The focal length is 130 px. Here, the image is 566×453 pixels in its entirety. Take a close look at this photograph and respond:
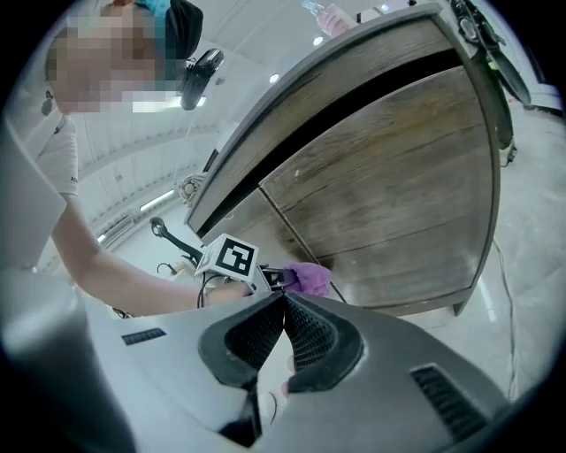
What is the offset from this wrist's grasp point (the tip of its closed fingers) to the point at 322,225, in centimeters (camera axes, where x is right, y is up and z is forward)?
(7.3, 5.6, 12.4)

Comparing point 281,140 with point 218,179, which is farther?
point 218,179

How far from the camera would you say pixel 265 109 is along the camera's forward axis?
14.8 cm

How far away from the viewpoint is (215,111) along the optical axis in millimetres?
2260

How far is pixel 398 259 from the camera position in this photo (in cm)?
20.4

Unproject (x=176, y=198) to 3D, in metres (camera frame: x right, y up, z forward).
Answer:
(-3.900, 1.028, 4.004)

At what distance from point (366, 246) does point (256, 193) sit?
22.6cm

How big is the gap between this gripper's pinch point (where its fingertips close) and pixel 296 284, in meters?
0.172

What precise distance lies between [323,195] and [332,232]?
70 mm

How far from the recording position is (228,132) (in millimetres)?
2805

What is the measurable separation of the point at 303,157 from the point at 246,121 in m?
0.102

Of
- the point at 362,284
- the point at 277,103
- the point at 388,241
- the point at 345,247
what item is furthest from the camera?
the point at 362,284

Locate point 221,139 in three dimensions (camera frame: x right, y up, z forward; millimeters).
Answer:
(-1691, 2352, 3017)

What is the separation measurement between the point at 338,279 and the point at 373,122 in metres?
0.308

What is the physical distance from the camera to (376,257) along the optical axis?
0.729 feet

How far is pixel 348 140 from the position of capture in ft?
0.466

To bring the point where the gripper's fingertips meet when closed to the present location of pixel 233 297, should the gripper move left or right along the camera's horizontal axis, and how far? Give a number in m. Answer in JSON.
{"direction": "left", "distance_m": 0.067}

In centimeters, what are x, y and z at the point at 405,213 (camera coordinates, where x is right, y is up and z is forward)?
(17.9, 2.0, 15.8)

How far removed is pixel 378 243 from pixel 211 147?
15.219 ft

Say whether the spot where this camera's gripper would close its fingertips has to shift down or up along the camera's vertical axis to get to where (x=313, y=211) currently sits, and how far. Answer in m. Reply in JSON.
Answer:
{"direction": "up", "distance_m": 0.079}

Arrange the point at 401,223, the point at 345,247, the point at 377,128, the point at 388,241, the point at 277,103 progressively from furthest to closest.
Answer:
the point at 345,247, the point at 388,241, the point at 401,223, the point at 277,103, the point at 377,128

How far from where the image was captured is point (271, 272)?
0.231 metres

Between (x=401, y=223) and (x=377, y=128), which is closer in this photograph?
(x=377, y=128)

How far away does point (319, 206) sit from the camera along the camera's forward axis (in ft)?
0.699

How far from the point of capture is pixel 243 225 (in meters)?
0.311

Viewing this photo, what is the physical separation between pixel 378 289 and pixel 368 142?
31.3 cm

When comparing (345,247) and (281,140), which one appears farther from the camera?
(345,247)
